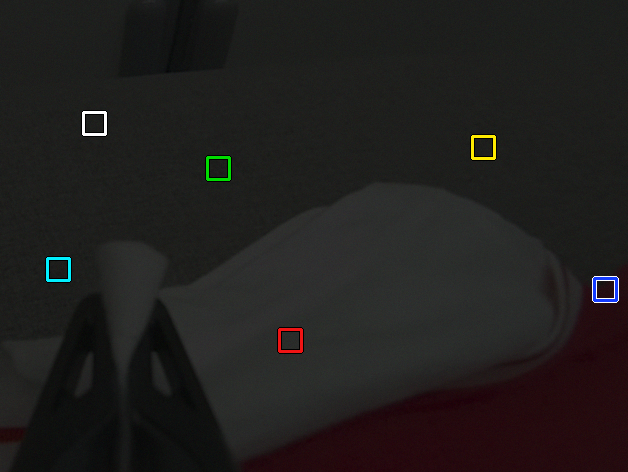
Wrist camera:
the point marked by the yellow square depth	30.7 cm.
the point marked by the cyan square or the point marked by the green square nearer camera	The point marked by the cyan square.
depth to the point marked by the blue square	22.9 cm.
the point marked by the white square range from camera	24.7 cm.
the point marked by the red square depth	13.4 cm.
